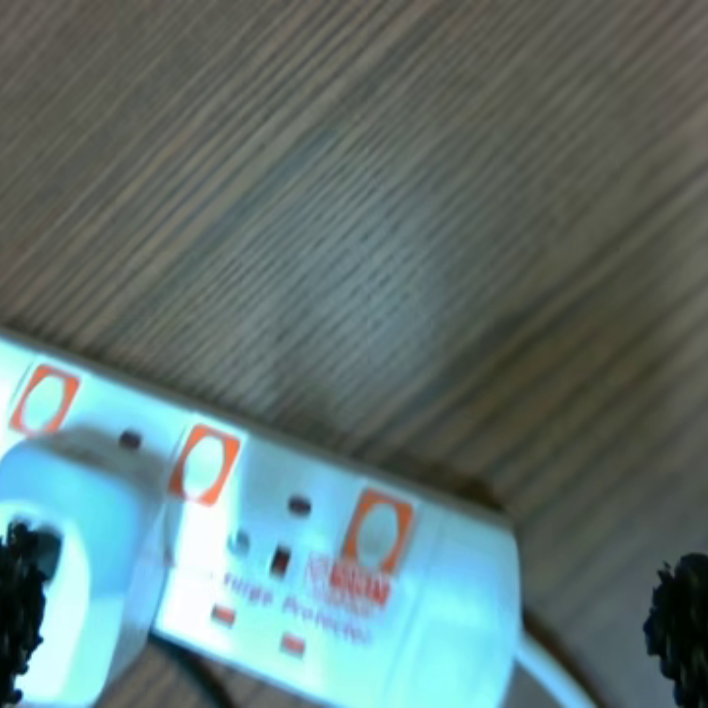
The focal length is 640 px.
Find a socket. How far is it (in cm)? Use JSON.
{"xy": [343, 573], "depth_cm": 17.8}
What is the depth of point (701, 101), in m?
0.184
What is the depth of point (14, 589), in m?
0.087
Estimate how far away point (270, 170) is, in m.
0.203
